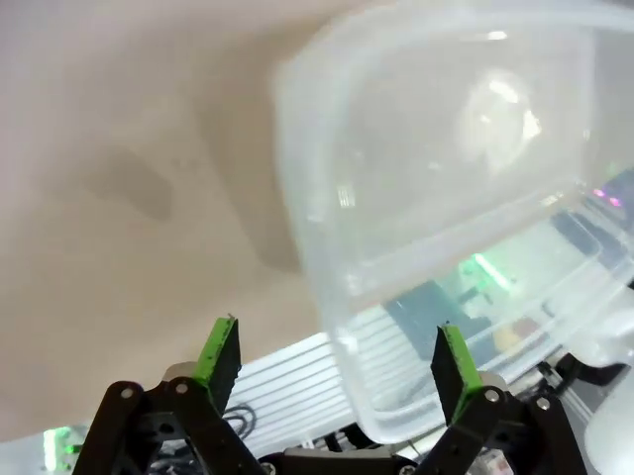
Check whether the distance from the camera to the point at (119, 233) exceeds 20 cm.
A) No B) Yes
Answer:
A
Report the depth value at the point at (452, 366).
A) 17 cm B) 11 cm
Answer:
B
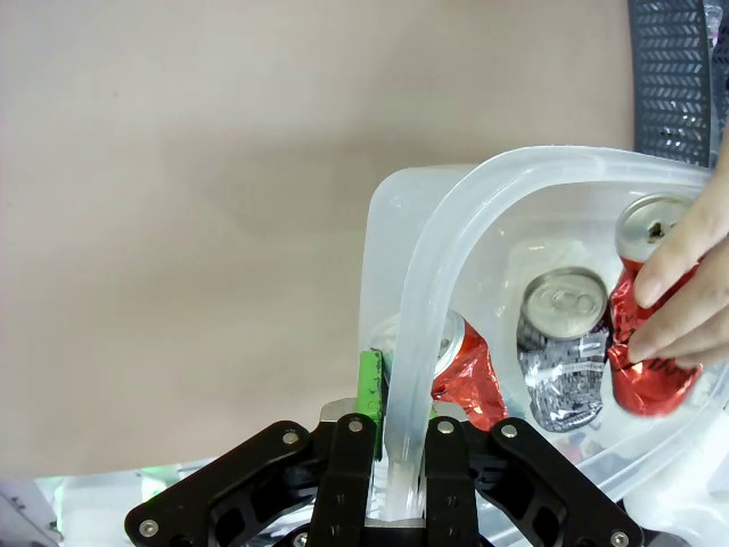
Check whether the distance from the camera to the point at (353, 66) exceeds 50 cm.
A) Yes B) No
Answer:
B
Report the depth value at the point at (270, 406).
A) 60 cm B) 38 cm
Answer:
B
